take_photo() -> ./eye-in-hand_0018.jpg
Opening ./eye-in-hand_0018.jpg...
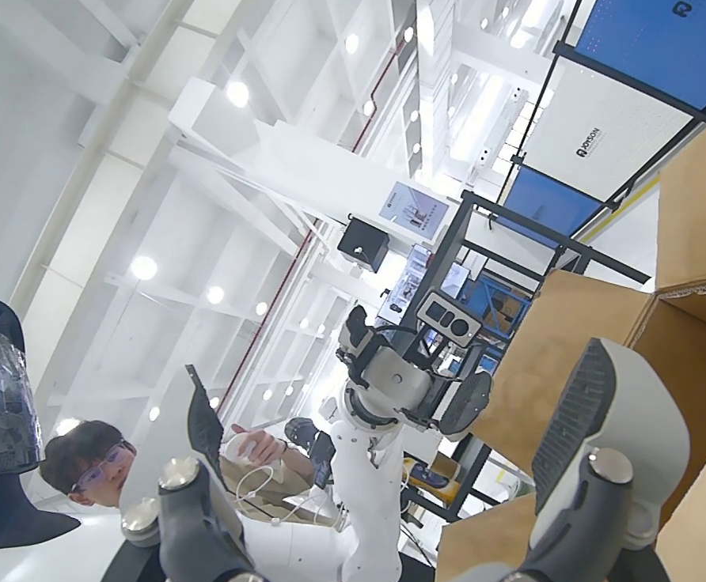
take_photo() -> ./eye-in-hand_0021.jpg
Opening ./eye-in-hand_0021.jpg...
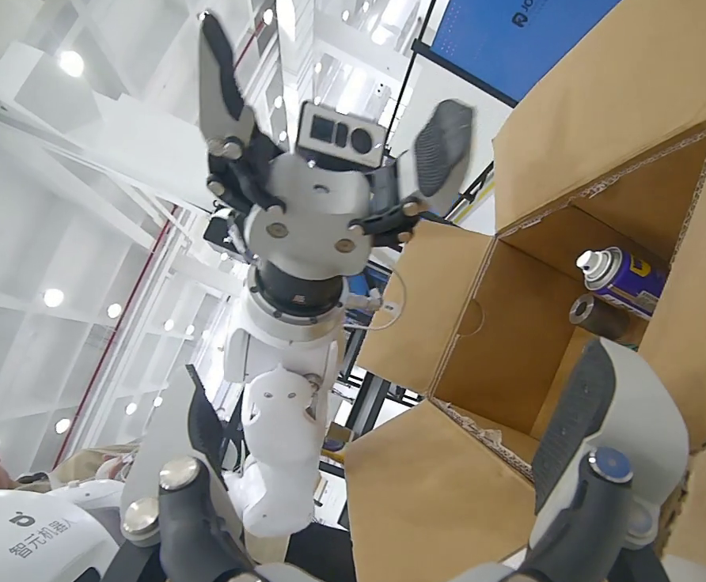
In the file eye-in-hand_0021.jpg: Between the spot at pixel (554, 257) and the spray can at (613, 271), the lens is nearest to the spray can at (613, 271).
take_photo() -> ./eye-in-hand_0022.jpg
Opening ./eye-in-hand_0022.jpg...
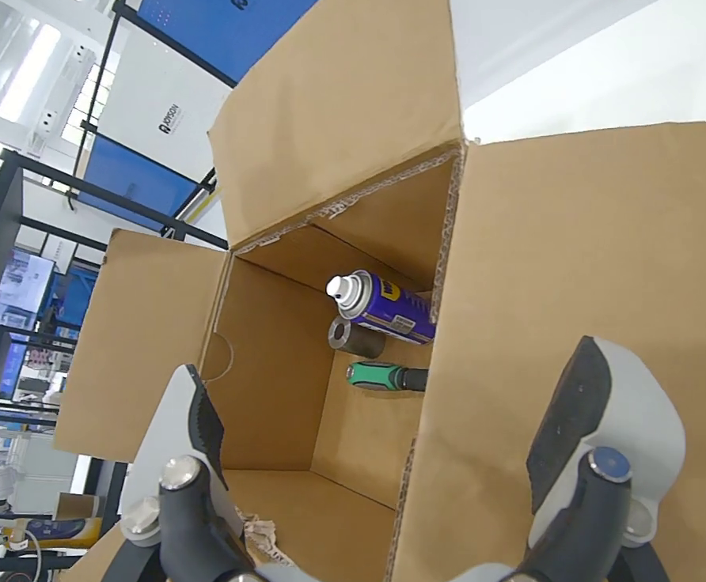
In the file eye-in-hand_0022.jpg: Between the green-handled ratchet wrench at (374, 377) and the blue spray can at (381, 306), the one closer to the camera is the blue spray can.
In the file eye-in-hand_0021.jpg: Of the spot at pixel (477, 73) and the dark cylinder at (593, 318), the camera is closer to the dark cylinder at (593, 318).
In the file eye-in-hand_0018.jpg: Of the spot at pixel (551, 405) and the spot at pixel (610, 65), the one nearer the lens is the spot at pixel (551, 405).
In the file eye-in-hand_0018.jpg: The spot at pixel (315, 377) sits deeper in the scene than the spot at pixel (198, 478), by 6.3 m.
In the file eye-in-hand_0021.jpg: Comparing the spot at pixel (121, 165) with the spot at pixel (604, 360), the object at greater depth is the spot at pixel (121, 165).
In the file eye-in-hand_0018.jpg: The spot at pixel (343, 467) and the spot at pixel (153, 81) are 4.3 m apart.
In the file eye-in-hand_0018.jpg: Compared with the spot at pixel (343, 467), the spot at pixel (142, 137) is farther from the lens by 3.2 m.
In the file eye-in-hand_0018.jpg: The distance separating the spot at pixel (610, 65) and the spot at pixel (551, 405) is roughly 2.9 m.
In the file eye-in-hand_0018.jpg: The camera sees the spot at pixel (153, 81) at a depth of 3.8 m.
